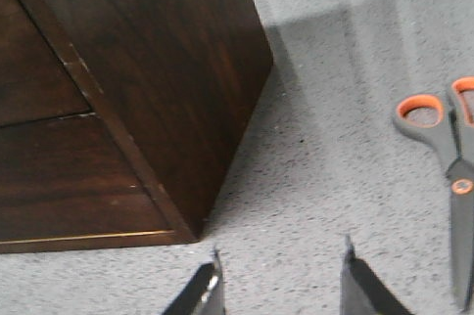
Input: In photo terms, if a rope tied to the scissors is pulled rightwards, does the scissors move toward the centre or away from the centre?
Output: away from the centre
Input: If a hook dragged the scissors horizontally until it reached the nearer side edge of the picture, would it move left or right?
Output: right
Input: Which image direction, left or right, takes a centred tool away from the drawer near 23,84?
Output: right
